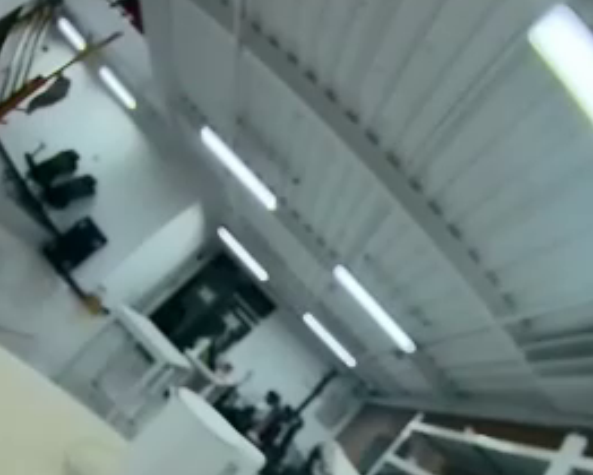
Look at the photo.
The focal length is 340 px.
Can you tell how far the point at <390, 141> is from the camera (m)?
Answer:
Around 2.55 metres.
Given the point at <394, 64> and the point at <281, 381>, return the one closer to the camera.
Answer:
The point at <394, 64>.
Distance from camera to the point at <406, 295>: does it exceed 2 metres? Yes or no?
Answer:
Yes.
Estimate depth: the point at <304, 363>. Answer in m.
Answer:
Around 5.15 metres.
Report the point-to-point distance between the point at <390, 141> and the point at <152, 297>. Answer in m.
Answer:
Around 4.54 metres.
